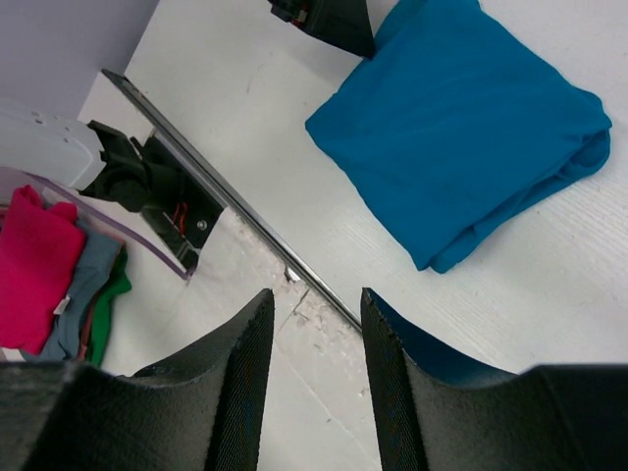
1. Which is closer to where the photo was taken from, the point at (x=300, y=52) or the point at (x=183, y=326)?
the point at (x=300, y=52)
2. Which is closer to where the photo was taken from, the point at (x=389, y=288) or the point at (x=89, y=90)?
the point at (x=389, y=288)
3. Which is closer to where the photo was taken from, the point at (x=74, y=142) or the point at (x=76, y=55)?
the point at (x=74, y=142)
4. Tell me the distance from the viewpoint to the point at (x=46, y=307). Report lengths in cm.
about 58.8 centimeters
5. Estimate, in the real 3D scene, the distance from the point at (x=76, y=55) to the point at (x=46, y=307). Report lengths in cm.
about 40.9 centimeters
